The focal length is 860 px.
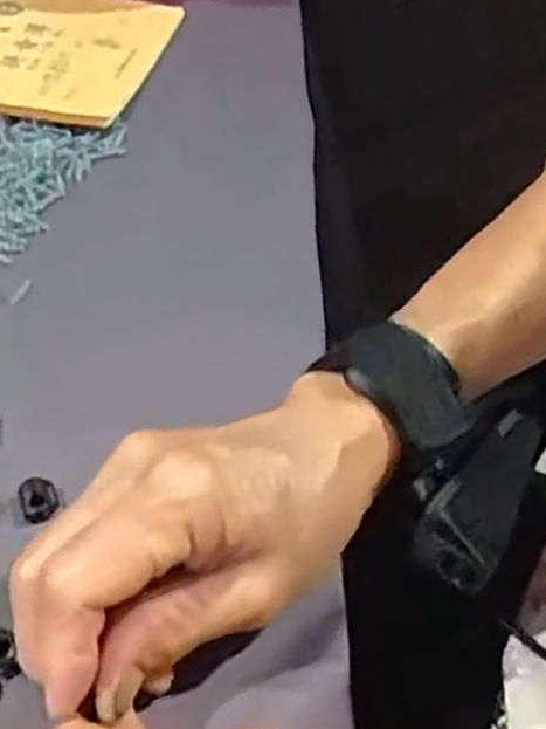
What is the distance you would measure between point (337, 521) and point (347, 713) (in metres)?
0.064

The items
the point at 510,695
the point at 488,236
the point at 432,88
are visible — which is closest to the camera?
the point at 510,695

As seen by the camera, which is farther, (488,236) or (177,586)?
(488,236)

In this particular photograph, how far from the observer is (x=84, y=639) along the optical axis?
240 mm

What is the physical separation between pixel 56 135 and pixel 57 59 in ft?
0.264

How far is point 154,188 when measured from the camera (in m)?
0.464

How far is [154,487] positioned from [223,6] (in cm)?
42.7

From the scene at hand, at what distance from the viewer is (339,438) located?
0.282 meters

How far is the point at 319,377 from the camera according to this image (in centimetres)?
30.9

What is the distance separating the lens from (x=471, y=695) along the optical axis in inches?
19.90

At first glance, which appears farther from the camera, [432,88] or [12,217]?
[432,88]

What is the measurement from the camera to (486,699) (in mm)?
503

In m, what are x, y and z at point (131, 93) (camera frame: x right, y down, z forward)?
(-0.084, -0.163, 0.504)

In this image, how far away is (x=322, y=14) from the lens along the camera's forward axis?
0.634 m

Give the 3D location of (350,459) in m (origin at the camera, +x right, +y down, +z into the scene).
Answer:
(0.025, 0.029, 0.280)

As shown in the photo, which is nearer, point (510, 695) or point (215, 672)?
point (215, 672)

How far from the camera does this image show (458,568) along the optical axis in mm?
295

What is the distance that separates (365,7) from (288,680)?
0.529 meters

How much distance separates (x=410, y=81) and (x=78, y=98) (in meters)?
0.331

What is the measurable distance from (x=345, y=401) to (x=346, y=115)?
0.469 m

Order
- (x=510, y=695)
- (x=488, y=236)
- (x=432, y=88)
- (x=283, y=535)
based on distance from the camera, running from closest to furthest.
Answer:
(x=283, y=535) → (x=510, y=695) → (x=488, y=236) → (x=432, y=88)

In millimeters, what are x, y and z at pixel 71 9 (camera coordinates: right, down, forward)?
(-133, -235, 552)

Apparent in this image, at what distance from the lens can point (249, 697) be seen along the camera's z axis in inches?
11.29
